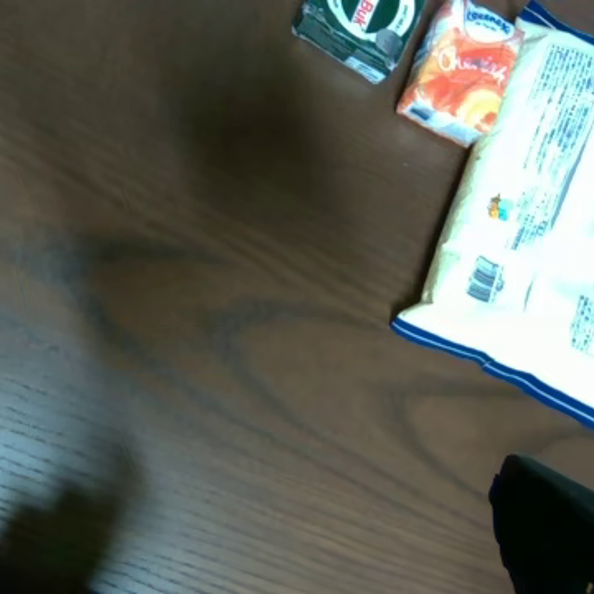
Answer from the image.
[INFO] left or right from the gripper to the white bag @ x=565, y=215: right
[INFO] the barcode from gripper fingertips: 251 millimetres
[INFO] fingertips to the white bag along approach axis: 218 millimetres
